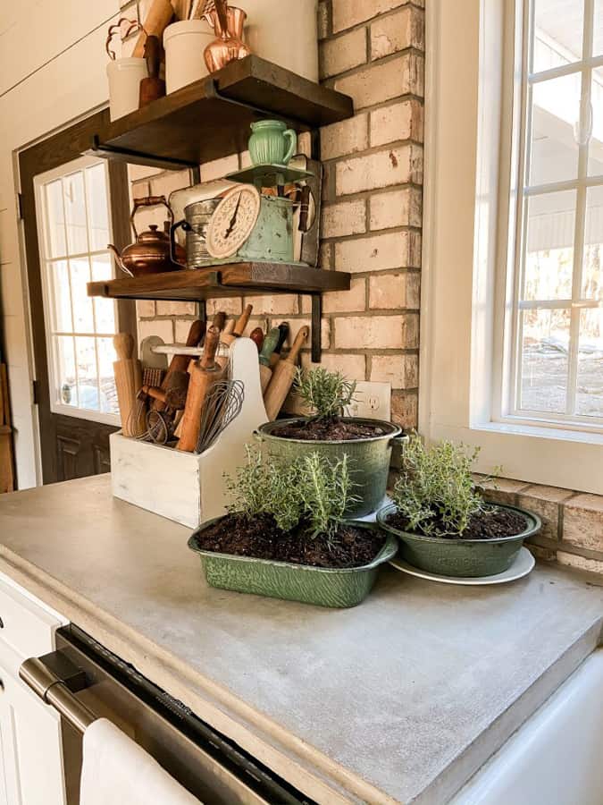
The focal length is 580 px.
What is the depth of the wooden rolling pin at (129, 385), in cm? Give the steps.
Endpoints: (123, 332), (132, 437)
True size: about 25.4 cm
Size in pixels = sqrt((132 - 123)^2 + (437 - 332)^2) = 105 px
Depth = focal length * true size / size in pixels = 580 * 25.4 / 105 = 140.3 cm
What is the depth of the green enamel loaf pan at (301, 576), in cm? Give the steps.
Endpoints: (188, 543), (394, 556)
True size: about 29.8 cm
Size in pixels = sqrt((394 - 188)^2 + (556 - 543)^2) = 206 px
Depth = focal length * true size / size in pixels = 580 * 29.8 / 206 = 83.9 cm
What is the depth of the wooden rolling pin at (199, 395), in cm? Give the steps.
Endpoints: (215, 324), (188, 452)
True size: about 26.7 cm
Size in pixels = sqrt((215 - 188)^2 + (452 - 324)^2) = 131 px
Depth = focal length * true size / size in pixels = 580 * 26.7 / 131 = 118.2 cm
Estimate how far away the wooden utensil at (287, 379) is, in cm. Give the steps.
Endpoints: (305, 325), (268, 420)
True size: about 23.5 cm
Size in pixels = sqrt((305 - 268)^2 + (420 - 325)^2) = 102 px
Depth = focal length * true size / size in pixels = 580 * 23.5 / 102 = 133.6 cm
